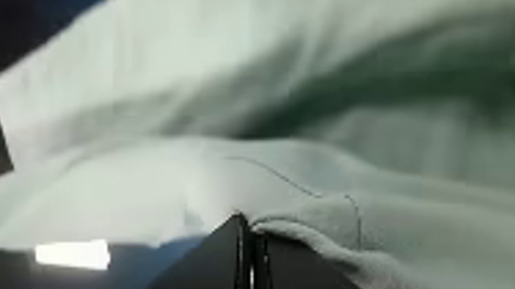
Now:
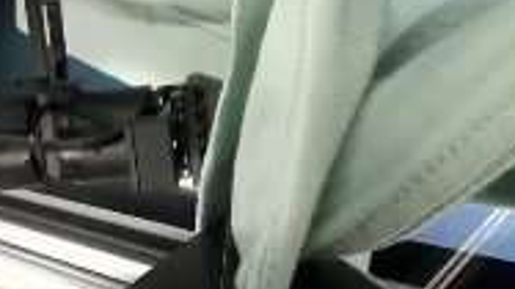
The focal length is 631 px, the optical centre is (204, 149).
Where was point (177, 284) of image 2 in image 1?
on the gripper
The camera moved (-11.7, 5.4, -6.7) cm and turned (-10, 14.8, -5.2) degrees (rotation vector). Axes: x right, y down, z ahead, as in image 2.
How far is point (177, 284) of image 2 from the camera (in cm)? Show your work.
In image 1: it moves with the camera, so can't triangulate
Depth ≈ 12.6 cm
